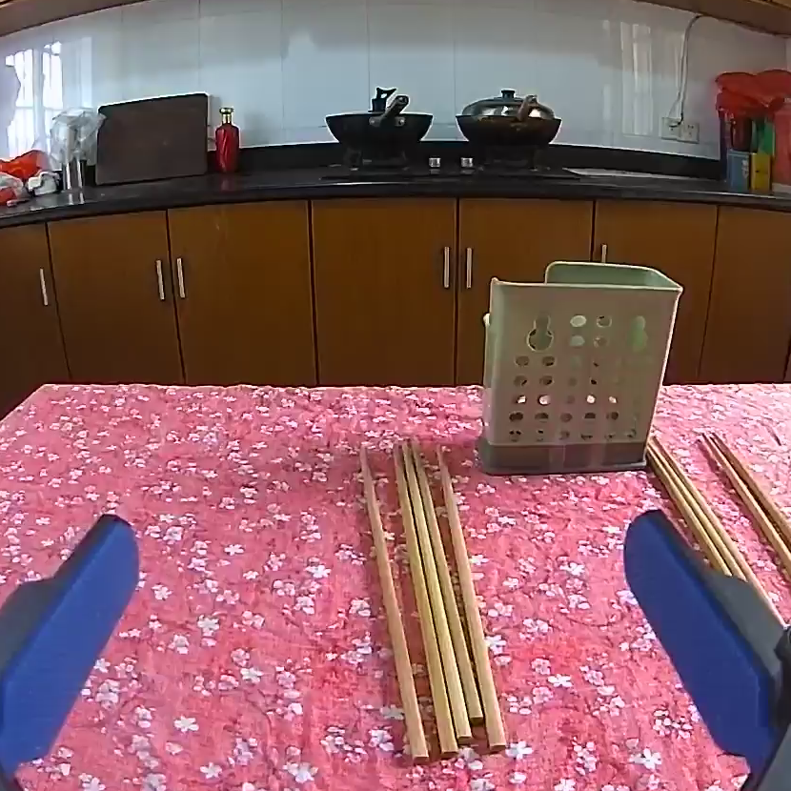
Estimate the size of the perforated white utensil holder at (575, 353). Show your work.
True span ~ 15.6 cm
Opposite edges: (575, 472), (585, 263)
Apparent span = sqrt((585 - 575)**2 + (472 - 263)**2) = 209 px
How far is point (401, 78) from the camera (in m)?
1.859
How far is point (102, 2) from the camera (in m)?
1.621
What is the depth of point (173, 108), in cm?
180.3
